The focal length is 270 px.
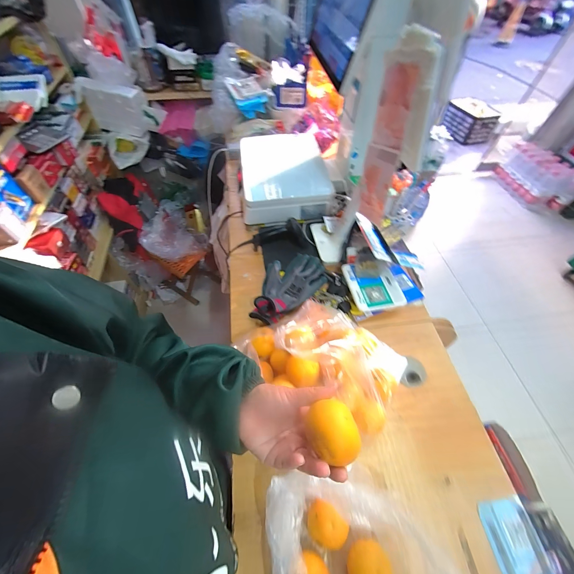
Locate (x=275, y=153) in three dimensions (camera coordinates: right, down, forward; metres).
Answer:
(-0.042, -0.488, 0.982)

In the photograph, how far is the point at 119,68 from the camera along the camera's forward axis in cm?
124.1

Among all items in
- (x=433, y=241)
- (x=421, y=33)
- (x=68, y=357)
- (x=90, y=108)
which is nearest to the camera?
(x=68, y=357)

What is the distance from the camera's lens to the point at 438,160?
1.829 m

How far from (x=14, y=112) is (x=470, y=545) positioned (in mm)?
1524

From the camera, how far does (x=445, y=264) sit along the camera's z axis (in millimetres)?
1933

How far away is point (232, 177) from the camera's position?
967 millimetres

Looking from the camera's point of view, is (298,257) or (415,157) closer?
(415,157)

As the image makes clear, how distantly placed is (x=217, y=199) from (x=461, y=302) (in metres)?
1.694

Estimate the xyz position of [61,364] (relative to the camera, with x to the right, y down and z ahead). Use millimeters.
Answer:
(-108, 37, 127)

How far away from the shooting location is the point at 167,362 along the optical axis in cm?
33.3

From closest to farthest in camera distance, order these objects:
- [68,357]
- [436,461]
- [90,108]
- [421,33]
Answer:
[68,357]
[421,33]
[436,461]
[90,108]

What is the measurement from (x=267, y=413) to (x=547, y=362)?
1851 millimetres

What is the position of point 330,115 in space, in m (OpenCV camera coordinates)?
(0.165, -0.643, 1.007)

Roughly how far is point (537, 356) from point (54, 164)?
243.9 centimetres

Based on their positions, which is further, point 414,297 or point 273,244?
point 273,244

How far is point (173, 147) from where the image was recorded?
146.5cm

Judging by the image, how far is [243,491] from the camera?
46.7cm

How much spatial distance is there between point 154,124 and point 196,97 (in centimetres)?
26.4

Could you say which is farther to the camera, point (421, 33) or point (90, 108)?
point (90, 108)

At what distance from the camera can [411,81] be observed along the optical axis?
431 millimetres

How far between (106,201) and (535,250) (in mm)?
2763

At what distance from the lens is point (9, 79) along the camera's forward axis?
2.901ft
